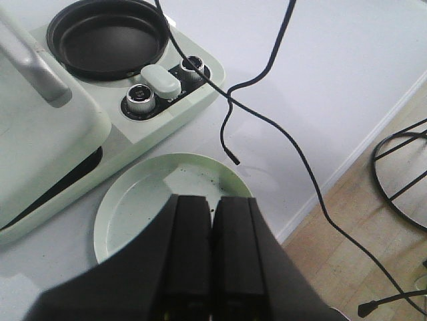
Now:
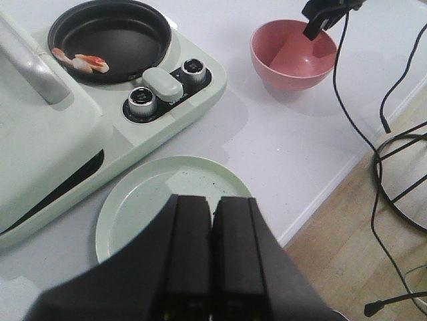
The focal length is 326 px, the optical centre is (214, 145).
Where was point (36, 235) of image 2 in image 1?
[34, 232]
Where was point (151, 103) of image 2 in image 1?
[149, 100]
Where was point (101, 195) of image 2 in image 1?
[100, 192]
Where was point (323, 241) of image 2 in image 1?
[321, 238]
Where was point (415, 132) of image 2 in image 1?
[413, 130]
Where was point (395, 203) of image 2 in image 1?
[393, 201]
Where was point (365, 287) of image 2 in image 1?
[362, 284]
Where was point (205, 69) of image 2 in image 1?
[204, 67]
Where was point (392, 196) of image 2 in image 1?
[390, 194]
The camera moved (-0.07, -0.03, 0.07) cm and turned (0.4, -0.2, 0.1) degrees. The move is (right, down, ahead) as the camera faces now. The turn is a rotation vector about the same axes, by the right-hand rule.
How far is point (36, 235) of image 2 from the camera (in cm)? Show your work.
In image 1: (34, 232)
Lens distortion: small
Without the rotation = (34, 232) rotated by (-0.4, 0.2, -0.1) degrees = (35, 235)
Shift in x = 35 - 36 = -1 px, too small to triangulate
Estimated depth ≈ 37.6 cm
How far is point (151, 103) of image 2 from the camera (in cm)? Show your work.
In image 1: (149, 100)
Lens distortion: small
Without the rotation = (149, 100) rotated by (-0.4, 0.2, -0.1) degrees = (150, 102)
Shift in x = 150 - 151 = -1 px, too small to triangulate
Estimated depth ≈ 39.5 cm
